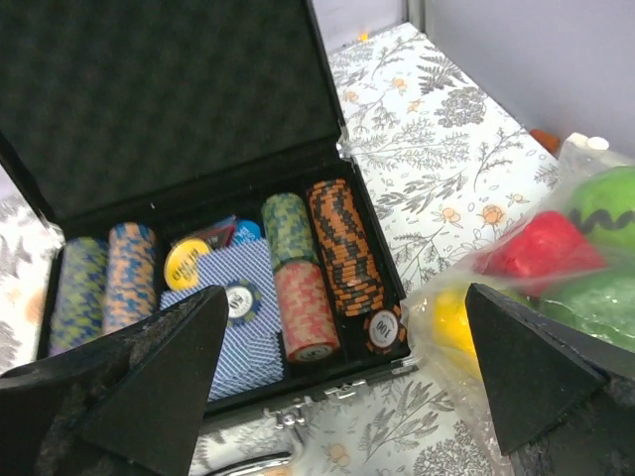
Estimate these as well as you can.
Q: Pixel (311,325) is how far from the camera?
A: about 12.1 in
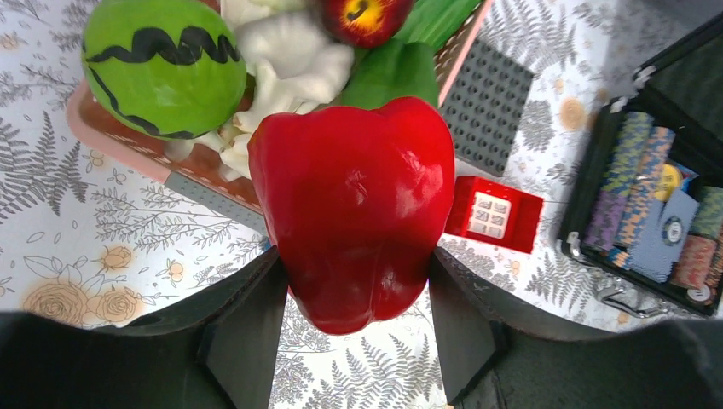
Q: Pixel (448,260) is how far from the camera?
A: about 4.8 in
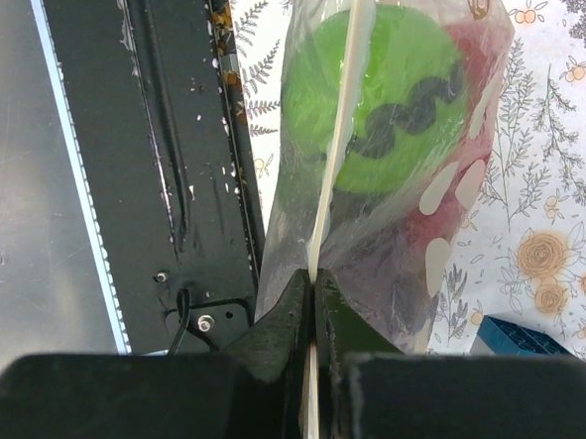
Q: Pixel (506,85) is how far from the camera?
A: about 13.2 in
